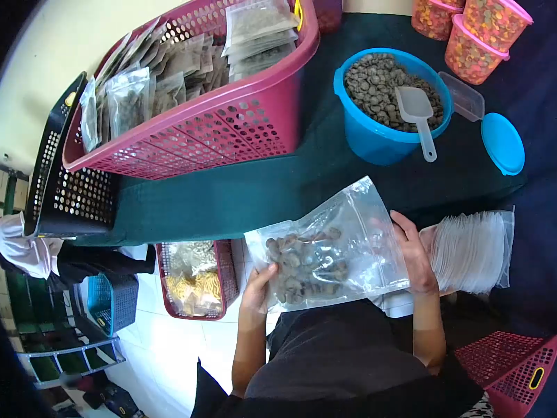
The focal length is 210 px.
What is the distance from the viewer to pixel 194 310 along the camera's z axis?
97.9cm

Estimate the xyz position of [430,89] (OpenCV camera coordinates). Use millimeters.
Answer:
(277, -225, 276)

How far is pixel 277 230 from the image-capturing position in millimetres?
302

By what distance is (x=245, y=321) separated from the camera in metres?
0.315

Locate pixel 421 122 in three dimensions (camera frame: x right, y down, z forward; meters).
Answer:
(0.208, -0.129, 0.244)

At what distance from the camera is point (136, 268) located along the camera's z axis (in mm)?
1443

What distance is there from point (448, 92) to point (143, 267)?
1981 mm

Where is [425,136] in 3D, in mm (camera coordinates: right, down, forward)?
(206, -103, 238)

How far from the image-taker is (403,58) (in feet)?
0.939

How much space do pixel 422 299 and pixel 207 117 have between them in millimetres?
405

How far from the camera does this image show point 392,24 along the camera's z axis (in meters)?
0.500

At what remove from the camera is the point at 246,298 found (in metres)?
0.308

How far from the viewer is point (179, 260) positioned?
43.36 inches

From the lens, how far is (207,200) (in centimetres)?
52.3

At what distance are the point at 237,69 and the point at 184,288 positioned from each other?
1019 millimetres
